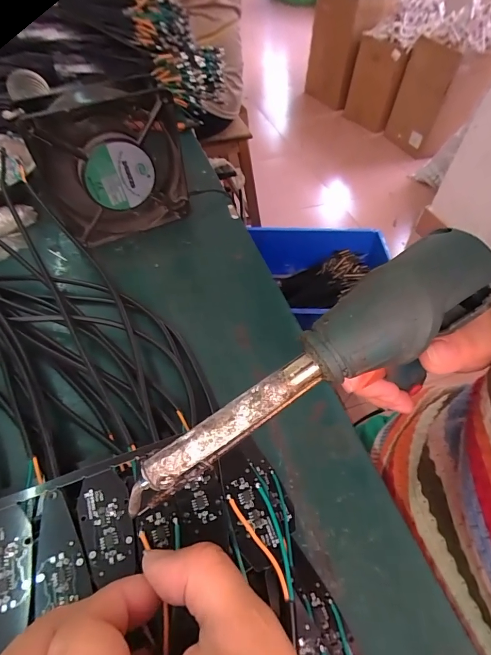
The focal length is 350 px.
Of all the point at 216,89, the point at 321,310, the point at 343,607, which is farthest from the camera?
the point at 321,310

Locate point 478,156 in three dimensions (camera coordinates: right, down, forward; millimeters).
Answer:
(855, -630, 1291)

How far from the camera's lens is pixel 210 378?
256 millimetres

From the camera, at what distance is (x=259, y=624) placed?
0.12 m

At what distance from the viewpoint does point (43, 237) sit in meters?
0.35

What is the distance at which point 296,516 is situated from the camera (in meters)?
0.20

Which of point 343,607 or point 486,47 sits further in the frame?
point 486,47

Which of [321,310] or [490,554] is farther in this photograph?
[321,310]

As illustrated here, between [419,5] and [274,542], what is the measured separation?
2.90m

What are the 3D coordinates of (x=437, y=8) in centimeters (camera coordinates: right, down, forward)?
(111.2, -184.6, 203.5)

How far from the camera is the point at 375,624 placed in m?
0.17

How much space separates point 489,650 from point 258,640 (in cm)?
19.4

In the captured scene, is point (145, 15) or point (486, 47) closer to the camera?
point (145, 15)

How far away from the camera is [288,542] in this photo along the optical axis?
19.1 cm

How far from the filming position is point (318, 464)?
21.9 centimetres

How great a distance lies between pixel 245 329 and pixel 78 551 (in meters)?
0.18

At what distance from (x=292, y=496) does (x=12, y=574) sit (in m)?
0.14

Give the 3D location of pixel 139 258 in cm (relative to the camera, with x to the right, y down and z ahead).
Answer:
(-10.0, -6.5, 33.1)

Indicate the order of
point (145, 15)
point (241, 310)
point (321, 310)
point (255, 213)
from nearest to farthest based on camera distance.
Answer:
point (241, 310), point (145, 15), point (321, 310), point (255, 213)

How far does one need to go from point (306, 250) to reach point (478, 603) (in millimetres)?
1257

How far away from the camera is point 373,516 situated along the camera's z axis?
0.20 meters

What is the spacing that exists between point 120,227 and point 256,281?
0.15 metres

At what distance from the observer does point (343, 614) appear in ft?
0.57
